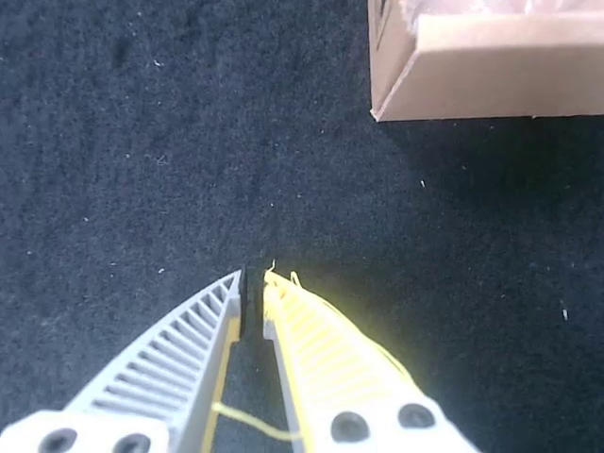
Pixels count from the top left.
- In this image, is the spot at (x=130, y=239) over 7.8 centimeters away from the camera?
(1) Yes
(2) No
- 1
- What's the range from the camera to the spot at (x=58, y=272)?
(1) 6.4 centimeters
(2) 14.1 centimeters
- 2
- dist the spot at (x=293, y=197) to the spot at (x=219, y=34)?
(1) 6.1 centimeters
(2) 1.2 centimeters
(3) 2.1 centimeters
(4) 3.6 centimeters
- 1
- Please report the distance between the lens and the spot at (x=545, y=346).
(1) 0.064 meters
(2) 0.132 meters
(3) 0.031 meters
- 2
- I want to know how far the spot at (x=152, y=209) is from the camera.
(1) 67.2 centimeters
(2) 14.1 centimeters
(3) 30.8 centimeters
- 2
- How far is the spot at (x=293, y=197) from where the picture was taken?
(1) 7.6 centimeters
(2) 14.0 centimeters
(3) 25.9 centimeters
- 2
